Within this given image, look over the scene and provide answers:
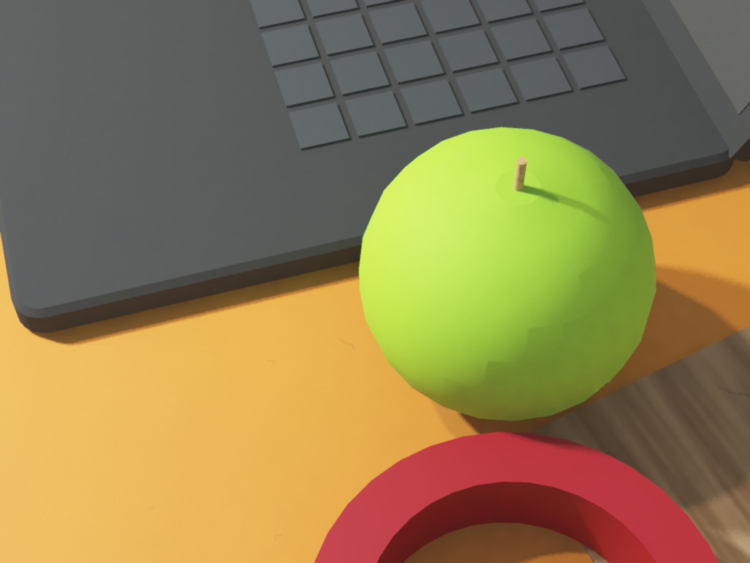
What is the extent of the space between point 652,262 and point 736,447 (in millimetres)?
65

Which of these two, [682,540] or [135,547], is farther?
[135,547]

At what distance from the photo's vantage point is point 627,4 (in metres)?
0.466

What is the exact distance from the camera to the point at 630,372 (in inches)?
15.47

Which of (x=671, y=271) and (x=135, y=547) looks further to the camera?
(x=671, y=271)

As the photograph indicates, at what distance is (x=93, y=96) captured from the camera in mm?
440

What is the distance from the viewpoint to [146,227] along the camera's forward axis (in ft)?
1.340

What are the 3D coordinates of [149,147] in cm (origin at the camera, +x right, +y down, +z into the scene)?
(-7.2, -4.3, 42.7)

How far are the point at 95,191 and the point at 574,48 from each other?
6.57 inches

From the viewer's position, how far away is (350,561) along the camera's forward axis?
33.1cm

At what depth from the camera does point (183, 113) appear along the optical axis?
0.436m

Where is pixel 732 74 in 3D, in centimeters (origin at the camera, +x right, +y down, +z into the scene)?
(11.4, -6.6, 42.8)

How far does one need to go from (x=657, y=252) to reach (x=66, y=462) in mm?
189

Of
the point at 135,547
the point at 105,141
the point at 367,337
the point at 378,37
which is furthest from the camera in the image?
the point at 378,37

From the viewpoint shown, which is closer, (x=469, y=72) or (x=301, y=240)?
(x=301, y=240)

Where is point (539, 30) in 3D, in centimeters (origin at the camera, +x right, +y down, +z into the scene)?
(5.6, -8.6, 45.7)

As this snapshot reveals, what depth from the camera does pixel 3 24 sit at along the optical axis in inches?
18.09

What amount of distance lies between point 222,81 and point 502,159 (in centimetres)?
13.6

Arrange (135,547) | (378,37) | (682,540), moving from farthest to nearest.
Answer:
(378,37) → (135,547) → (682,540)

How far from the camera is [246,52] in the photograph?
452 mm

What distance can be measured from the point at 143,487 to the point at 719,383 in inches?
6.59

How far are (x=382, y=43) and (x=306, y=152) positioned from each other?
5.4 cm

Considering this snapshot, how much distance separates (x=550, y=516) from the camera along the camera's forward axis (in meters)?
0.356
